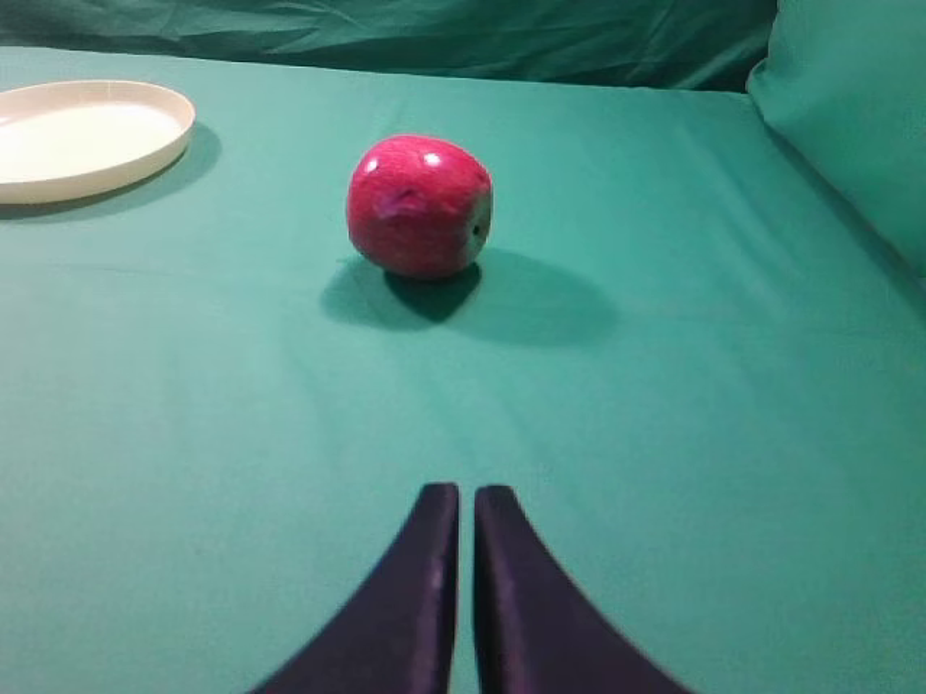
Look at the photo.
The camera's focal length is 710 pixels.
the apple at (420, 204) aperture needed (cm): 7.9
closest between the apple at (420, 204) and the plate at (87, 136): apple
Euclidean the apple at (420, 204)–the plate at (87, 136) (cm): 33.3
